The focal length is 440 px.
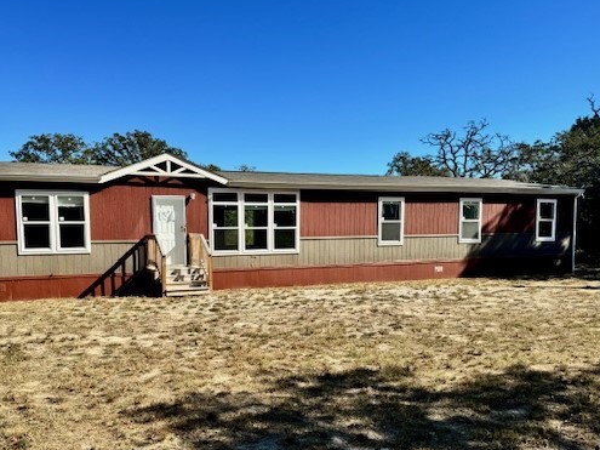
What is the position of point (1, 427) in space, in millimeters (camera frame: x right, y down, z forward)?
(-2411, 1637, 3404)

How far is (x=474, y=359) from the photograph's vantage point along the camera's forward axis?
5314 millimetres

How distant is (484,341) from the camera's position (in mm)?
6155

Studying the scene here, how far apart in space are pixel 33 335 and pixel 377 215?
361 inches

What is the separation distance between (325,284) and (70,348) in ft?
24.4

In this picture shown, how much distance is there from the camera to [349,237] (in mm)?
12484

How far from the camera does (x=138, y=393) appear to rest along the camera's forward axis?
420cm

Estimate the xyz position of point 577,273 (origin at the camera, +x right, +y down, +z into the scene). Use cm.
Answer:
(901, 158, 1468)

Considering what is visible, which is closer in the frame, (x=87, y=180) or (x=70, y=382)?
(x=70, y=382)

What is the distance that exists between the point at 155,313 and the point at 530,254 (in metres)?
12.1

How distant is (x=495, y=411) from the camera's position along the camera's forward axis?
3.80 metres

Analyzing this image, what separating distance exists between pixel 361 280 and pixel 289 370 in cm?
798

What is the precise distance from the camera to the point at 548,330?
676 cm

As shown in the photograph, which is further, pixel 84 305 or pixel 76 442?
pixel 84 305

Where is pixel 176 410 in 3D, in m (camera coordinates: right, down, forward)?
(-1.09, 1.63, 3.78)

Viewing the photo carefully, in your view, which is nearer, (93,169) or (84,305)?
(84,305)

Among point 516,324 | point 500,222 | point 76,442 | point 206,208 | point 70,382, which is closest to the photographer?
point 76,442

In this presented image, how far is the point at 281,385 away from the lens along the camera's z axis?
4452 mm

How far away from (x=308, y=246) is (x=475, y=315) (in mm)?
5119

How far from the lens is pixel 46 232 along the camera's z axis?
9649 millimetres

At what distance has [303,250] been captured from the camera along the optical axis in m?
12.0

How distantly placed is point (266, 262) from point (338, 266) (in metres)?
2.14

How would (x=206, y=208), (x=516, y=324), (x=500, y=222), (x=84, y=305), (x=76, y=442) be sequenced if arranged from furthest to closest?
(x=500, y=222)
(x=206, y=208)
(x=84, y=305)
(x=516, y=324)
(x=76, y=442)
